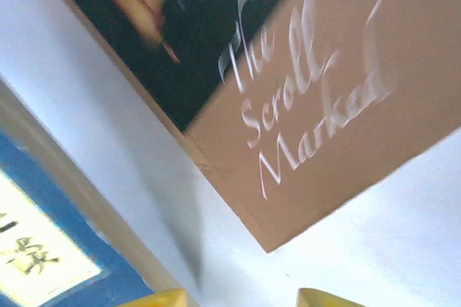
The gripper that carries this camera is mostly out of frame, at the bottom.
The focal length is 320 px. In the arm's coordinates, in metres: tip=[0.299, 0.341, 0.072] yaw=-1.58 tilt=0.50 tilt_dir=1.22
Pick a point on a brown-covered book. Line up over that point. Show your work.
Brown-covered book: at (328, 104)
Spot straight below the gripper: (290, 246)
Error right in the picture ~ 0.011 m
Error up in the picture ~ 0.057 m
Picture right, in the arm's axes = (cos(yaw), sin(yaw)) = (cos(-1.58), sin(-1.58)) = (-0.009, -1.000)
Picture up, in the arm's axes = (-sin(yaw), cos(yaw)) = (1.000, -0.009)
Move = error right * picture right + error up * picture up = 0.011 * (-0.009, -1.000) + 0.057 * (1.000, -0.009) = (0.057, -0.012) m
New position = tip + move = (0.299, 0.341) + (0.057, -0.012) = (0.356, 0.329) m
Length of the move = sqrt(0.057**2 + (-0.012)**2) = 0.058 m
Lined up to begin with (within 0.02 m)? 0.058 >= 0.02, so no
